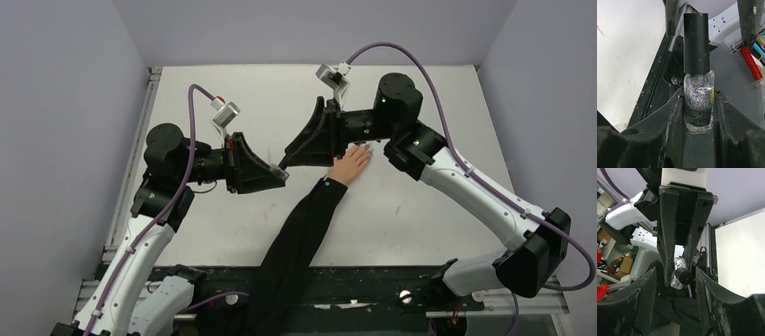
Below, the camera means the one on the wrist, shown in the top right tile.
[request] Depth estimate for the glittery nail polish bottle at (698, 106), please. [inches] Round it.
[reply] 4 in
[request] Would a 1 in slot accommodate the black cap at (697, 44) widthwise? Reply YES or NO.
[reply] YES
